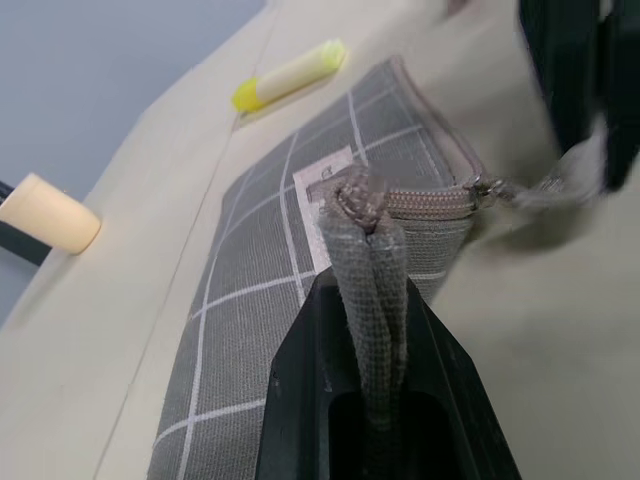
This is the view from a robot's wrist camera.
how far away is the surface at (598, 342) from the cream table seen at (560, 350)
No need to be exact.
8mm
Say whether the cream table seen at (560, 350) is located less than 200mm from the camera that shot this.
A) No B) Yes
B
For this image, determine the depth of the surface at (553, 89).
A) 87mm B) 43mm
A
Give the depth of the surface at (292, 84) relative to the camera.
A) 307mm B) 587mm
A
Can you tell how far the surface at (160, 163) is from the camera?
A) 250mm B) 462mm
B
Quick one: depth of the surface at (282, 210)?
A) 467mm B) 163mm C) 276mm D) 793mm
B
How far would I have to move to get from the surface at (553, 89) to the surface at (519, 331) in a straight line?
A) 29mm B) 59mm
B
